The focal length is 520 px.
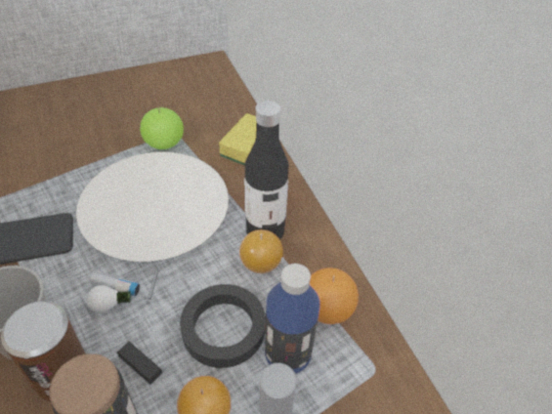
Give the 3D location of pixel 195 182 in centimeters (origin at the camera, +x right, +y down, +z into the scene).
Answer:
(-13.2, -4.1, 86.4)

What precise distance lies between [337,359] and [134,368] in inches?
9.91

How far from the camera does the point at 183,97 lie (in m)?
1.035

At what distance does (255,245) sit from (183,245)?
11.8 centimetres

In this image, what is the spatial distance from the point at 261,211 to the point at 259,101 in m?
1.761

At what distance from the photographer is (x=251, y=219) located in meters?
0.758

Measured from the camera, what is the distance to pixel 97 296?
0.681m

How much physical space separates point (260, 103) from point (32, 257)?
0.400 metres

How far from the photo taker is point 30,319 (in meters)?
0.557

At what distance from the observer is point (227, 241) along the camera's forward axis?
2.599ft

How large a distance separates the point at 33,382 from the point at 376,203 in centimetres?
157.9

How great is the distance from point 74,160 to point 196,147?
0.209 metres

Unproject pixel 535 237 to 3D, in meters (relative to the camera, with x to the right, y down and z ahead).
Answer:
(0.949, 0.112, 1.912)

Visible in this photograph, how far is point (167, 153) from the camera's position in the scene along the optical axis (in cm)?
89.9

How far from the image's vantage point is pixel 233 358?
642 millimetres

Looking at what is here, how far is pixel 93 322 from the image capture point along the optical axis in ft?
2.276

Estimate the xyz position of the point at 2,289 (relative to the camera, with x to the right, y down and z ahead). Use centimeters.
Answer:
(-33.7, 10.2, 65.0)

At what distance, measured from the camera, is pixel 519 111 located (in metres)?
2.430
